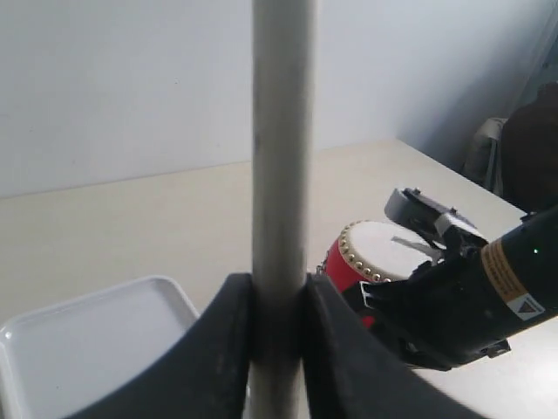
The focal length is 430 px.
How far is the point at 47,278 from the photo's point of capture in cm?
50.6

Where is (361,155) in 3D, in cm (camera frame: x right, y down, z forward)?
(19.2, -7.9, 98.0)

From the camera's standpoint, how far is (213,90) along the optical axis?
71.2 centimetres

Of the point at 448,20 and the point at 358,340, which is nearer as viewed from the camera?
the point at 358,340

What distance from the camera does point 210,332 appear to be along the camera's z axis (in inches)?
3.33

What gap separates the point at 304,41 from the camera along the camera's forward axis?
8.7 cm

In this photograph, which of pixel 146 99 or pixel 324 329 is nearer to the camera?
pixel 324 329

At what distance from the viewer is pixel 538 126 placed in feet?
3.533

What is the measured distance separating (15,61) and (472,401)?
65.3 centimetres

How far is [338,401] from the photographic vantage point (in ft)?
0.209

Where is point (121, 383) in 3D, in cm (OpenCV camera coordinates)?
(-14.8, 18.4, 41.2)

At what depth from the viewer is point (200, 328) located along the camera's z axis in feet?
0.281

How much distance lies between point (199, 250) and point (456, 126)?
0.940 meters

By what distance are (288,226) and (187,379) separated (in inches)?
1.56

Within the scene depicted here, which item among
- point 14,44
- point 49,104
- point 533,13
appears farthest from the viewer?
point 533,13

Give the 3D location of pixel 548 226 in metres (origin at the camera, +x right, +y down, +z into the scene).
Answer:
(0.163, 0.022, 0.261)

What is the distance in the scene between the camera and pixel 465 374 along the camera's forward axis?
0.501 metres

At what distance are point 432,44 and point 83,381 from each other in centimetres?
93.4

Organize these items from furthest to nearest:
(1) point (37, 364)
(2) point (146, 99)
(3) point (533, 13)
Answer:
(3) point (533, 13), (2) point (146, 99), (1) point (37, 364)

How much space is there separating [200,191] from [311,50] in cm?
65.6

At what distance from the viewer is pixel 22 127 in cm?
57.0

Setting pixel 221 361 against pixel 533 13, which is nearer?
pixel 221 361

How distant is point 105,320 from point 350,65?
65.3 centimetres
